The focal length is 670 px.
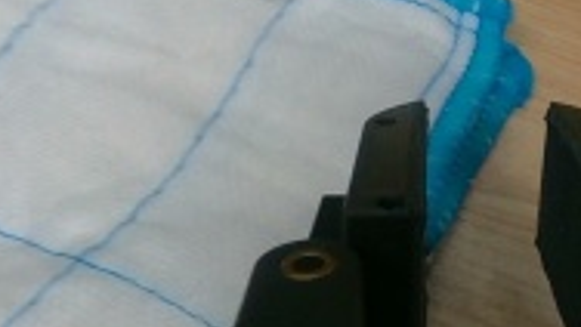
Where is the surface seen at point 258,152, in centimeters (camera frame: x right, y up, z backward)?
(-0.6, 0.2, -14.5)

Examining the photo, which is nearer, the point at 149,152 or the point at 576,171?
the point at 576,171

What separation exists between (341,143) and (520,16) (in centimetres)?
5.5

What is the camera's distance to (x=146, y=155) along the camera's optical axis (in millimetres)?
147

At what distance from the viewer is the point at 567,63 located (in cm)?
14.7

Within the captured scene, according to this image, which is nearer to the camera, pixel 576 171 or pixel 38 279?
pixel 576 171

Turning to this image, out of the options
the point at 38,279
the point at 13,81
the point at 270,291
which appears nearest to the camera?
the point at 270,291

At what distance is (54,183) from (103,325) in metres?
0.032

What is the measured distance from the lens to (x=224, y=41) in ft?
0.520

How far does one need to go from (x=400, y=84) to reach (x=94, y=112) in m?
0.066

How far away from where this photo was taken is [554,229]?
3.60 inches

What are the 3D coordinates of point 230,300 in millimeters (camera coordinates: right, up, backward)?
(-10, -26, -131)

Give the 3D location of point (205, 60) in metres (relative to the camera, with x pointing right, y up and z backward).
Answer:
(-0.018, 0.023, -0.157)

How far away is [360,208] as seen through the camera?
76 millimetres

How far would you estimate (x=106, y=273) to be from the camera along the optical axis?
0.137 meters

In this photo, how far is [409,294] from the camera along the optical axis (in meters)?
0.077

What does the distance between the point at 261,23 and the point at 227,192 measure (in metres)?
0.043

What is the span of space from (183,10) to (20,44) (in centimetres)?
3.7

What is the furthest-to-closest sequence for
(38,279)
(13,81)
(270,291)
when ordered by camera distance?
(13,81), (38,279), (270,291)

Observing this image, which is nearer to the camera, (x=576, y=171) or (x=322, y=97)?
(x=576, y=171)

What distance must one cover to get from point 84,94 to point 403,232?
0.335ft

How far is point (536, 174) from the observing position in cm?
13.5

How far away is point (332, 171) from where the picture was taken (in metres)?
0.140
